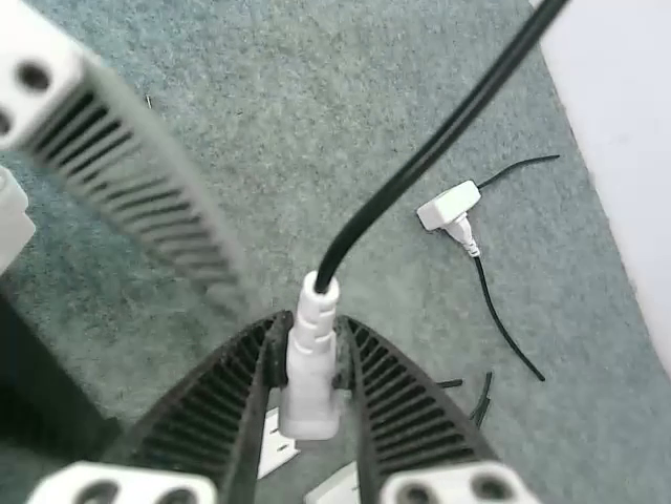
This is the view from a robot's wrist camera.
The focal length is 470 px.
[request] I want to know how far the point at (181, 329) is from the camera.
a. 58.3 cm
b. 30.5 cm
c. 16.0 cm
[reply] b
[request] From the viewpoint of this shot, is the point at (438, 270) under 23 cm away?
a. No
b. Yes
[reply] a
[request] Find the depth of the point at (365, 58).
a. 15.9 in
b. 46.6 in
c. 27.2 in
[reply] a
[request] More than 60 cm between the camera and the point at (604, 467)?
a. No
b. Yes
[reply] a
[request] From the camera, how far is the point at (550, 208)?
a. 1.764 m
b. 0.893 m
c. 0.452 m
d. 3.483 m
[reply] c
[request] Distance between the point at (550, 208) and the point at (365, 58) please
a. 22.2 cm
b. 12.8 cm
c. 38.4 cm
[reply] a
